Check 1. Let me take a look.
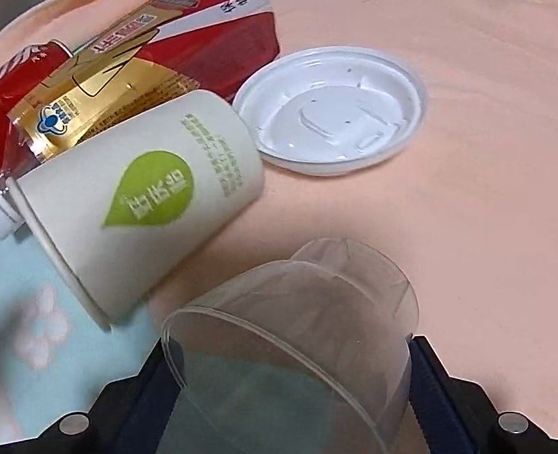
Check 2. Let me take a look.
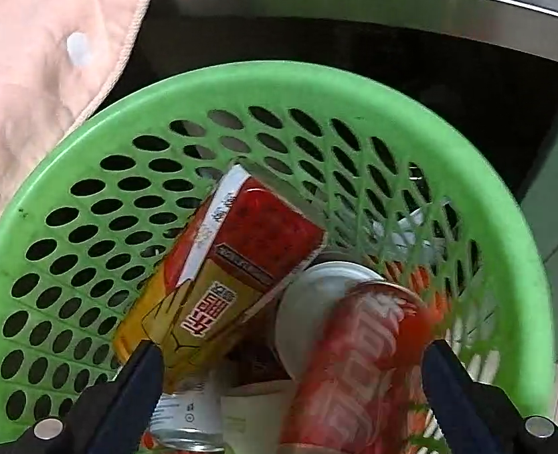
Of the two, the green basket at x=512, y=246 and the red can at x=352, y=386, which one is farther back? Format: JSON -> {"value": "red can"}
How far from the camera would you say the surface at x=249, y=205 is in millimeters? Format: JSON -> {"value_mm": 200}
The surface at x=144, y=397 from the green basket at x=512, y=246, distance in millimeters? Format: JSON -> {"value_mm": 134}
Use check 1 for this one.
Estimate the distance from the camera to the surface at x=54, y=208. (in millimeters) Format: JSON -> {"value_mm": 114}
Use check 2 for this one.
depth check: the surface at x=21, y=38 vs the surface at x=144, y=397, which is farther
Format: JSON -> {"value": "surface at x=21, y=38"}
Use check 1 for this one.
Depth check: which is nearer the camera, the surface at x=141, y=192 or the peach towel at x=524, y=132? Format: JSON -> {"value": "surface at x=141, y=192"}
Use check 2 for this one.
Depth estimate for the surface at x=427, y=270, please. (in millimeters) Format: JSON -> {"value_mm": 216}
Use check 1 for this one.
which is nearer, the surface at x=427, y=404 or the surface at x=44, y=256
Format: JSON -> {"value": "surface at x=427, y=404"}
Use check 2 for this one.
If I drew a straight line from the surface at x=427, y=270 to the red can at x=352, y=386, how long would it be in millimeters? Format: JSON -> {"value_mm": 80}
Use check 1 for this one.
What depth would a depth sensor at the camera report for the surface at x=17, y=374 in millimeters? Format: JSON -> {"value_mm": 150}
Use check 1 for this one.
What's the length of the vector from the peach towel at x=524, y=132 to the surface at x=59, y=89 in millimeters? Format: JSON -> {"value_mm": 229}
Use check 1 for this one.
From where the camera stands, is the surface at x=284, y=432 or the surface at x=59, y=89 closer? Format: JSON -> {"value": "surface at x=284, y=432"}
